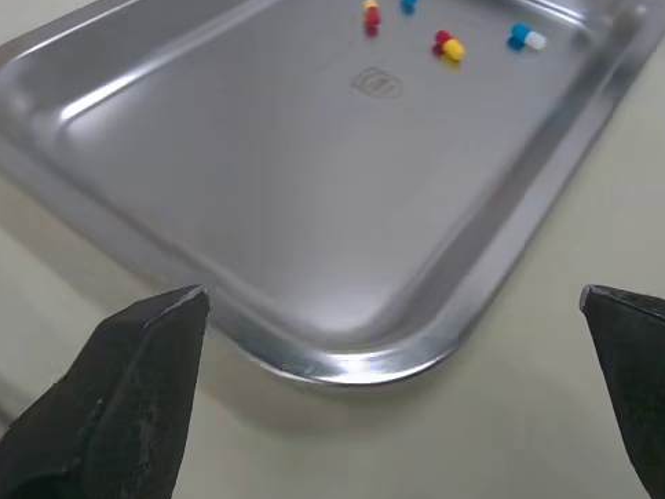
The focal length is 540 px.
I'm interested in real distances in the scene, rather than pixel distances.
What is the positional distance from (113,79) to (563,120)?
0.673 ft

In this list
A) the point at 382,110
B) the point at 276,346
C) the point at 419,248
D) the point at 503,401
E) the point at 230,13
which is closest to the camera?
the point at 276,346

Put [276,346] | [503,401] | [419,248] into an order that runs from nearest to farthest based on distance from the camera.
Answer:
[276,346] → [503,401] → [419,248]

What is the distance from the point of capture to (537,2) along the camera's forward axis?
32.1cm

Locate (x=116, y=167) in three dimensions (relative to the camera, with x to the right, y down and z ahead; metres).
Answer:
(-0.084, -0.032, 0.213)

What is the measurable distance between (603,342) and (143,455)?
75 millimetres

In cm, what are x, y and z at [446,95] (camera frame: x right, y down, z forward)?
(5.5, -7.3, 25.7)

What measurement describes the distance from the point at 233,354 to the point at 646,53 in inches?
9.13

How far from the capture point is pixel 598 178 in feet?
0.76

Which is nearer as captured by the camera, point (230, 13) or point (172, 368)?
point (172, 368)

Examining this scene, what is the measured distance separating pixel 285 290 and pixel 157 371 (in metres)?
0.11

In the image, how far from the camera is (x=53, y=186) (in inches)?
7.03

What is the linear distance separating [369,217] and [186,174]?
74 mm

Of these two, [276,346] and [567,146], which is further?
[567,146]

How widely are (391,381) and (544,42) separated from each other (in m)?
0.23

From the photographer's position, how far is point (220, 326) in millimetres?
148

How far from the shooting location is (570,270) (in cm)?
20.1

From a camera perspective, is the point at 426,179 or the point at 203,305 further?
the point at 426,179

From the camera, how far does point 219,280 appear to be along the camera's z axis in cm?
18.1

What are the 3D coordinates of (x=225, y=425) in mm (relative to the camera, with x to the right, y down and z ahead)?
(-30, 50, 153)

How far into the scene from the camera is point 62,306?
17.6cm

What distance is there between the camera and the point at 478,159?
0.23 m

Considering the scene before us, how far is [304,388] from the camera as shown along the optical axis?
16.4 centimetres
